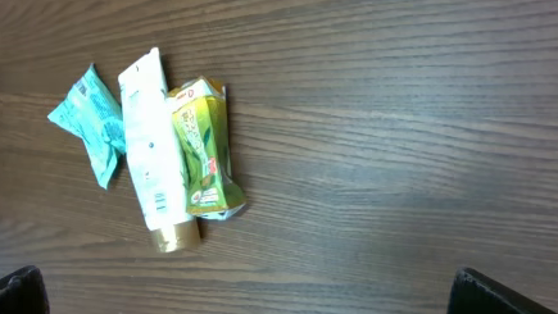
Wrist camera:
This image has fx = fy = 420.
the spot at <244, 115> z-depth: 43.5 centimetres.
est. distance the spot at <217, 304> to the spot at <191, 146>: 16.7 centimetres.
the spot at <203, 169> distance from lens: 39.9 centimetres.
